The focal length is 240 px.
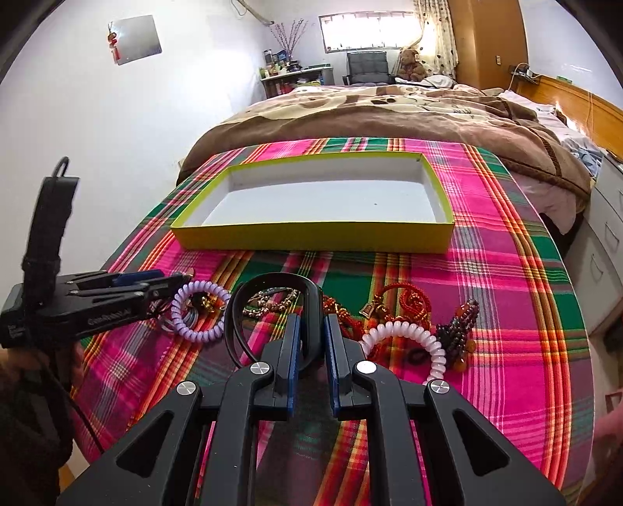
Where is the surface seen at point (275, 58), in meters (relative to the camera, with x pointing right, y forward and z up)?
(-0.412, 2.117, 2.456)

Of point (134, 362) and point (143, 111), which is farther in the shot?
point (143, 111)

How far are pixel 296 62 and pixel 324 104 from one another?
6.699ft

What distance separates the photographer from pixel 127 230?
1146 millimetres

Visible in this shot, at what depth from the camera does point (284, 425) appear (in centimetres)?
11.6

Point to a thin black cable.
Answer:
[85,422]

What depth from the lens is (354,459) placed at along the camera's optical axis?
9.5 centimetres

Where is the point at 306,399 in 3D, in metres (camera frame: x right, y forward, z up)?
(-0.002, 0.125, -0.082)

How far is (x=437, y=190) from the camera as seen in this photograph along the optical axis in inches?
8.22

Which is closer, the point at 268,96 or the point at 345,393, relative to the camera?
the point at 345,393

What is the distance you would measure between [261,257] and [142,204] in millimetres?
1482

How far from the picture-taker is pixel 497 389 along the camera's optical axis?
0.323 ft

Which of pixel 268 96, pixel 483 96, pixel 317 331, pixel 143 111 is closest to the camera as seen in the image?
pixel 317 331

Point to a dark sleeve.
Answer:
(27, 428)

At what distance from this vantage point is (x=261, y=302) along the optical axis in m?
0.183

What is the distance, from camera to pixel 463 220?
207 millimetres

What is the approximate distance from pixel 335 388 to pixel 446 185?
28.1 cm

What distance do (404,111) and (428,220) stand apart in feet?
2.651

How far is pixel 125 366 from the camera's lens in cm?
15.3
